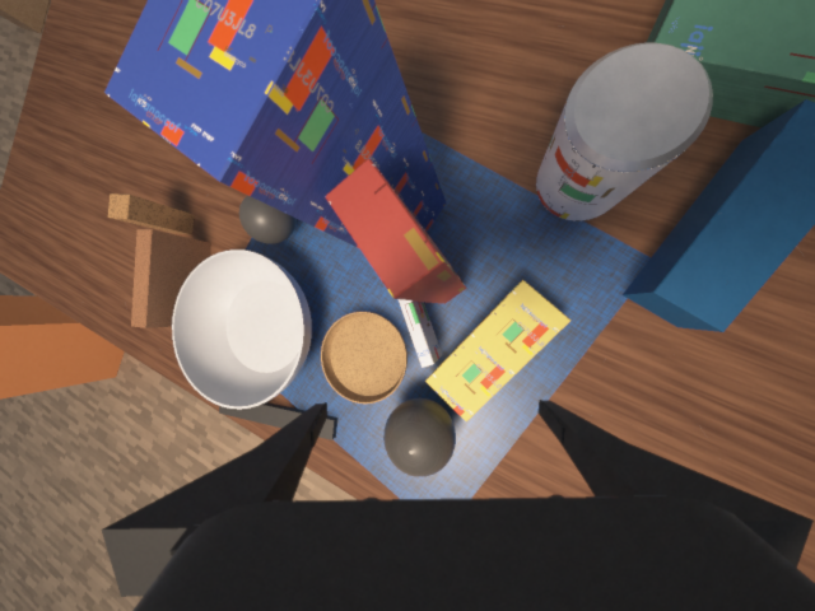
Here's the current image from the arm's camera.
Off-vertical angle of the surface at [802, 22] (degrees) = 90
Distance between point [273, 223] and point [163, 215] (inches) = 6.2
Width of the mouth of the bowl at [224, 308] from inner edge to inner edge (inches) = 6.3
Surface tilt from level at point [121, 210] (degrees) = 2
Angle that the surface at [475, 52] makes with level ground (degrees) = 0
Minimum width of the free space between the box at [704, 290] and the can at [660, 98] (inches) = 2.0
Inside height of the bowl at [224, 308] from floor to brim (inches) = 1.7
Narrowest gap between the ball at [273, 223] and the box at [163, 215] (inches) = 4.3
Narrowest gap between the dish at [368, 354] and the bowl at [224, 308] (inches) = 0.5
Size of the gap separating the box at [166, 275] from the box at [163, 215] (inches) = 0.6
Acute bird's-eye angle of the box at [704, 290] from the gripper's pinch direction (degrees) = 55
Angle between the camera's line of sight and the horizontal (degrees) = 76
